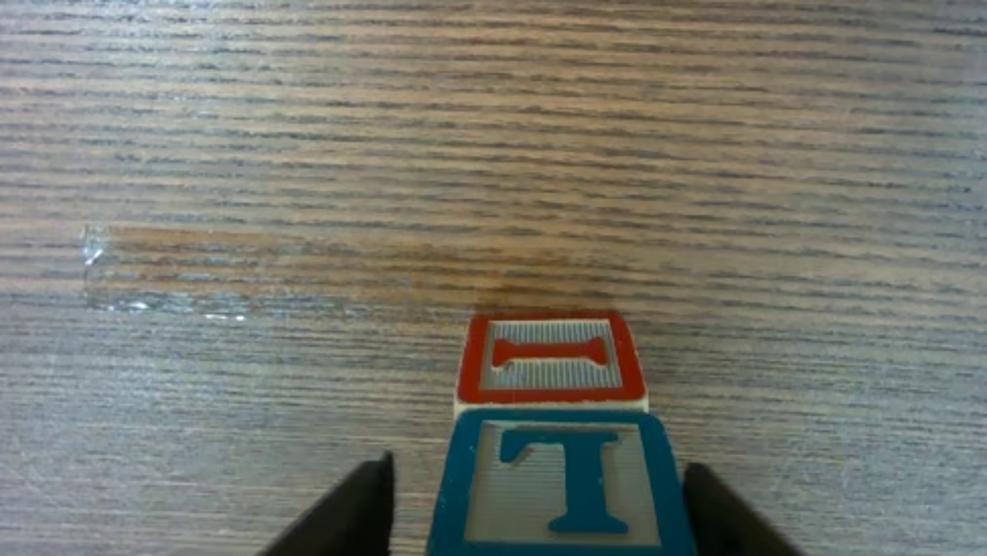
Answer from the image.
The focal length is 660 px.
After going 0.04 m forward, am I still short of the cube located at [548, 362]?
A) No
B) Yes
A
